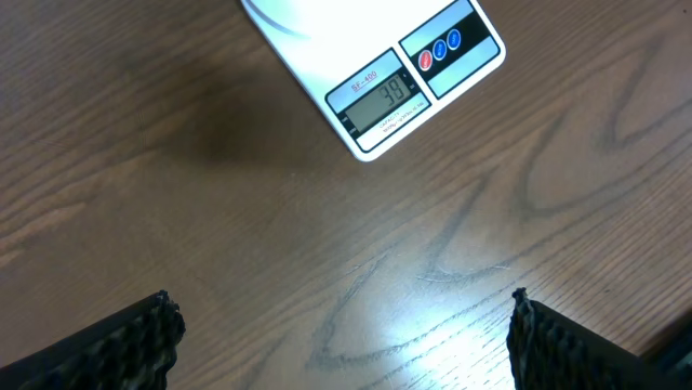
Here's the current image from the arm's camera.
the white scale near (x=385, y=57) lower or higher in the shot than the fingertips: Higher.
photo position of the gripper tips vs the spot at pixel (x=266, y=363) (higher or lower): Higher.
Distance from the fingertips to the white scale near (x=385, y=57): 228 mm.
